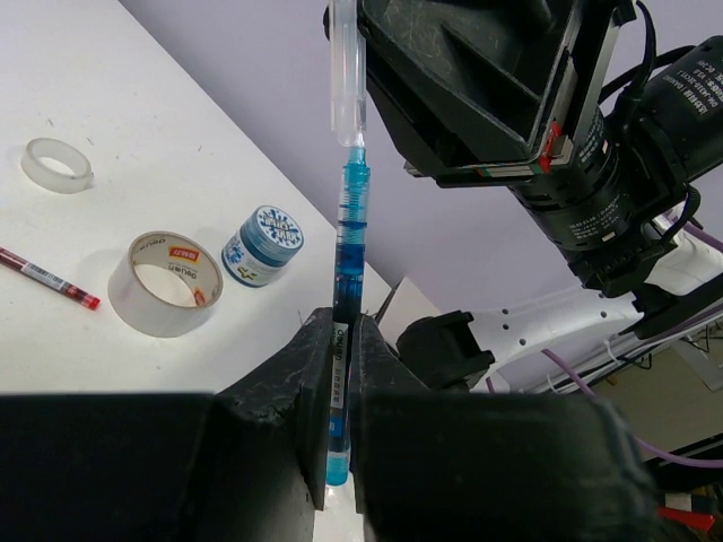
Between the blue pen near column 348, row 233 and the spot at pixel column 271, row 268, what's the distance?
Options: 3.6 cm | 17.2 cm | 37.6 cm | 7.9 cm
37.6 cm

What distance separates the blue pen near column 348, row 233 from the camera?
Options: 6.2 cm | 44.7 cm | 23.1 cm | 12.0 cm
12.0 cm

Depth to the spot at pixel column 90, row 286, please.
Options: 24.9 cm | 36.7 cm | 54.1 cm
36.7 cm

Is the spot at pixel column 407, row 28 less than 7 cm out from the lens?
Options: No | Yes
No

Depth check: which is nearer the camera, the spot at pixel column 424, row 236 or the spot at pixel column 271, row 268?
Options: the spot at pixel column 424, row 236 | the spot at pixel column 271, row 268
the spot at pixel column 271, row 268

Which is nearer to the camera, would you say: the spot at pixel column 249, row 342 or the spot at pixel column 490, row 291?
Options: the spot at pixel column 490, row 291 | the spot at pixel column 249, row 342
the spot at pixel column 249, row 342

distance from camera to the spot at pixel column 202, row 73?
Options: 47.7 cm | 71.9 cm
71.9 cm

Please give distance of the spot at pixel column 424, row 236 from the spot at pixel column 202, row 73.
Options: 44.8 cm | 24.7 cm | 147.6 cm | 81.3 cm
44.8 cm

